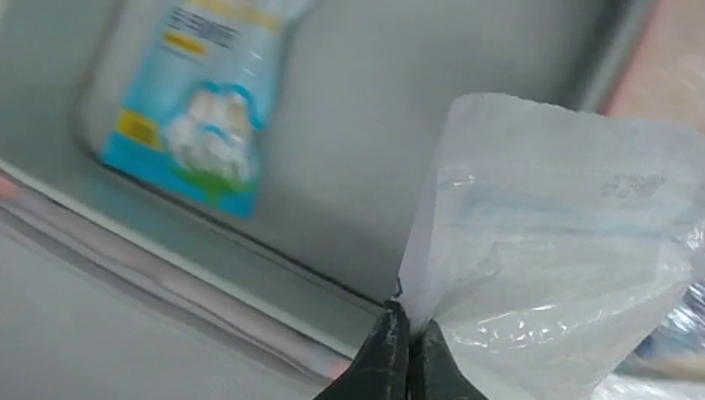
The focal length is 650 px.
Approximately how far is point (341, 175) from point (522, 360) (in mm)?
210

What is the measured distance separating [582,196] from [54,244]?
0.231 meters

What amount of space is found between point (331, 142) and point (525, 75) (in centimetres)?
10.4

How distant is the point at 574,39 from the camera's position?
0.318 meters

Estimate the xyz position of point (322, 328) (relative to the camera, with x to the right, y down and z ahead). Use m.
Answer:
(-0.012, 0.055, 0.276)

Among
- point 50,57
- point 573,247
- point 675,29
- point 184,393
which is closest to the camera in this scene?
point 573,247

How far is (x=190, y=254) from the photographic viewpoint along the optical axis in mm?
296

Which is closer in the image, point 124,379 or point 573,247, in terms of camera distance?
point 573,247

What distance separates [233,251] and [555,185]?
0.724 ft

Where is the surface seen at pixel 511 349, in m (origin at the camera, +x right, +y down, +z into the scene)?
(0.036, 0.034, 0.142)

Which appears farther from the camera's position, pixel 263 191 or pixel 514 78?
pixel 263 191

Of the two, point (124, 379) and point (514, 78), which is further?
point (514, 78)

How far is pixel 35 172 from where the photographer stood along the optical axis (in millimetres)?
318

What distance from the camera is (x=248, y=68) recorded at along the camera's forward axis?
324 millimetres

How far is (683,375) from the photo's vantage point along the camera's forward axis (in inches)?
12.17

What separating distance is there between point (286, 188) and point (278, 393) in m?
0.116

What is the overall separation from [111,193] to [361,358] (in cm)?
25.3

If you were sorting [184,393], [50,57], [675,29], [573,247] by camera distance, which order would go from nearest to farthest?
[573,247], [184,393], [675,29], [50,57]

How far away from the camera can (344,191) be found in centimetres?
34.2

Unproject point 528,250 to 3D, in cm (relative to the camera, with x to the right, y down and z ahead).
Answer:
(3.7, 1.1, 13.4)

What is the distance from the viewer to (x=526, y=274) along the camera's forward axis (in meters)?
0.136

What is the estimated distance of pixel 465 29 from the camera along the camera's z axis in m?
0.330

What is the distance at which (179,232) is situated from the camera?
12.49 inches
